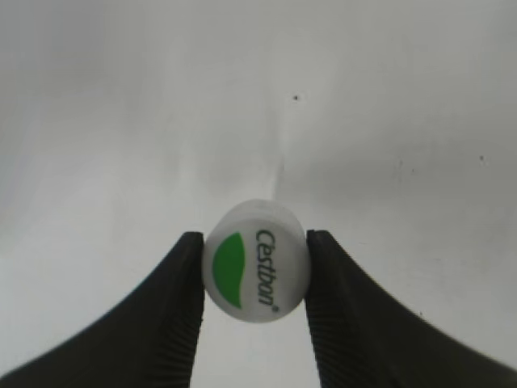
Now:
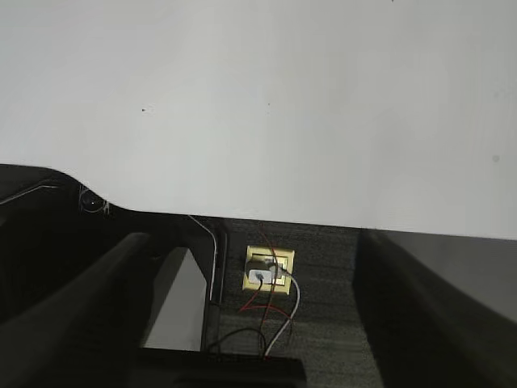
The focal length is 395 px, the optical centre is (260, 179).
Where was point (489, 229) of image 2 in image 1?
out of view
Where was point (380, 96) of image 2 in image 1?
out of view
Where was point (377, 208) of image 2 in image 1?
out of view
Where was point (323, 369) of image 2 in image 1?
out of view
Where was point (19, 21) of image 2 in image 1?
out of view
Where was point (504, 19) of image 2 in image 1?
out of view
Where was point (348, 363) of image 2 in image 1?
out of view
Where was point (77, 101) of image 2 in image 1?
out of view
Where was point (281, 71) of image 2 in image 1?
out of view
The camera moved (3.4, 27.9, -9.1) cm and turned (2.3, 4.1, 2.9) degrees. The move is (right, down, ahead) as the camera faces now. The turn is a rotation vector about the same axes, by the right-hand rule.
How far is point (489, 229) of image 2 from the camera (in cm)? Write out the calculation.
Match in image 1: out of view, so can't triangulate
Depth by eye ≈ 27.7 cm
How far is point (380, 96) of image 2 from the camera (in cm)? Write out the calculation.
Match in image 1: out of view, so can't triangulate
Depth by eye ≈ 26.4 cm
